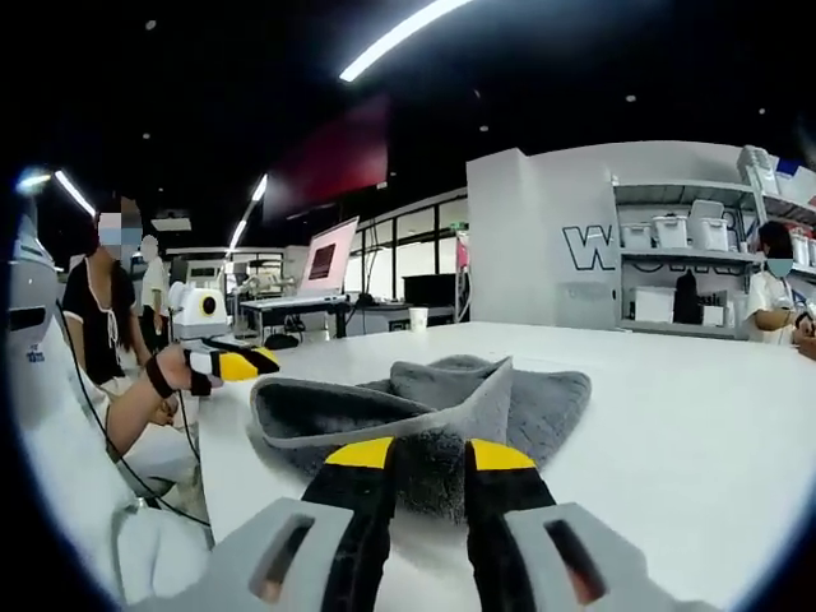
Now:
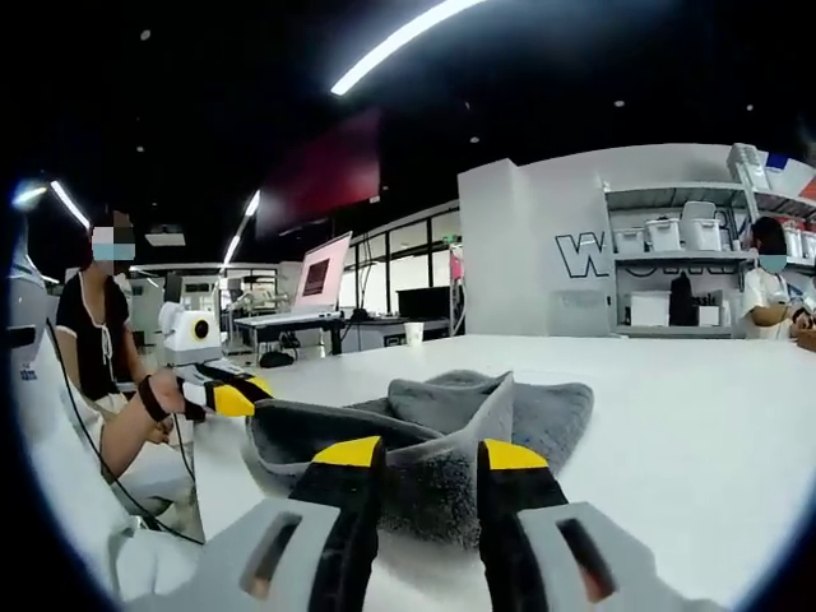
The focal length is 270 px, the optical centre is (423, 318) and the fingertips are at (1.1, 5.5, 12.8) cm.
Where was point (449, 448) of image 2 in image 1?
[444, 422]
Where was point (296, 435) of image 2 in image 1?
[300, 411]
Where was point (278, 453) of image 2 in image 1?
[281, 428]
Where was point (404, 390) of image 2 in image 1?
[406, 372]
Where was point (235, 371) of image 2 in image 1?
[240, 344]
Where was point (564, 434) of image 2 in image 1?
[561, 420]
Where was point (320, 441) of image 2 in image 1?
[323, 417]
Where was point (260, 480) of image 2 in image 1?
[262, 454]
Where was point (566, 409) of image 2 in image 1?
[564, 397]
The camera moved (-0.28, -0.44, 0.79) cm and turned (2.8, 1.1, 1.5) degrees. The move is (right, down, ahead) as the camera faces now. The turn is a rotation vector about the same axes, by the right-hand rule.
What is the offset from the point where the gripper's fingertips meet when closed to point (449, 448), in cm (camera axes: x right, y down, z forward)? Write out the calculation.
Match in image 1: (444, 422)
Lens distortion: too large to triangulate
Estimated depth ≈ 12.2 cm
Right of the camera ≈ 1.3 cm
Down from the camera ≈ 6.4 cm
From the fingertips = (right, down, depth) − fingertips = (1.3, 6.4, 12.2) − (1.1, 5.5, 12.8) = (0.2, 0.9, -0.6) cm
If I closed now, would that point be between the fingertips? yes
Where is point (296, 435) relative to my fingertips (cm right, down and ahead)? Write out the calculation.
Match in image 1: (300, 411)
Lens distortion: too large to triangulate
Estimated depth ≈ 19.5 cm
Right of the camera ≈ -10.8 cm
Down from the camera ≈ 9.9 cm
From the fingertips = (right, down, depth) − fingertips = (-10.8, 9.9, 19.5) − (1.1, 5.5, 12.8) = (-11.9, 4.4, 6.7) cm
If I closed now, would that point be between the fingertips? no
